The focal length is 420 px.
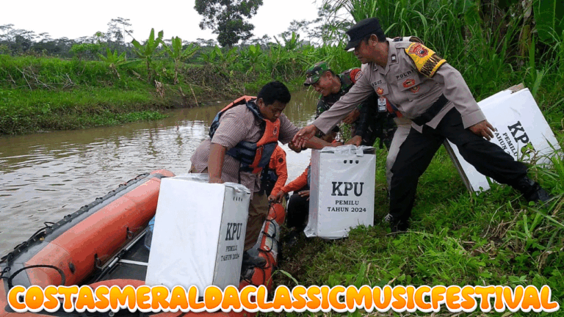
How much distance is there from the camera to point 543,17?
3680 millimetres

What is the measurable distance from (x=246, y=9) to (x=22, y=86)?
17234 mm

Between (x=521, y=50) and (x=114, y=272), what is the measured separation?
4246mm

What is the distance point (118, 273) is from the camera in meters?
3.08

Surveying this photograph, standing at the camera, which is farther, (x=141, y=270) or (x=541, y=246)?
(x=141, y=270)

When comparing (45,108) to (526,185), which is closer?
(526,185)

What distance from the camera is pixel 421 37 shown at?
4426 millimetres

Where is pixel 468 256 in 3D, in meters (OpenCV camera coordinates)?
(1.03, 0.54, 2.33)

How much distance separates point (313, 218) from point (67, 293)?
173 centimetres

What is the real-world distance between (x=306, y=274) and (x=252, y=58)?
18.2m

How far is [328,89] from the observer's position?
402 cm

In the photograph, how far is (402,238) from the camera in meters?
2.81

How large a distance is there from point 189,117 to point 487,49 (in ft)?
35.0

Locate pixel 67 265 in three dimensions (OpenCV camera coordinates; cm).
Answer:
(-145, 72, 282)

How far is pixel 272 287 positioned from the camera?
324 cm

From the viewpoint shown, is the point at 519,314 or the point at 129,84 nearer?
the point at 519,314

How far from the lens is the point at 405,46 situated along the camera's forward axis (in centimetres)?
293

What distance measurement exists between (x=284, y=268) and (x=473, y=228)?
1.51 m

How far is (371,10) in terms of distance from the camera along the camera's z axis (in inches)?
175

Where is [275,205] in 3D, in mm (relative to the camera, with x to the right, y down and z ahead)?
(-62, 470, 4156)

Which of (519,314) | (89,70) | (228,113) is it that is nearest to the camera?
(519,314)

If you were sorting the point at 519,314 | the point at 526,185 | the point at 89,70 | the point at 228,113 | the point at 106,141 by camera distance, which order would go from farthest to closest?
the point at 89,70 > the point at 106,141 > the point at 228,113 > the point at 526,185 > the point at 519,314

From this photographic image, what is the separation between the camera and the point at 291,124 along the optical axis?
11.5 ft
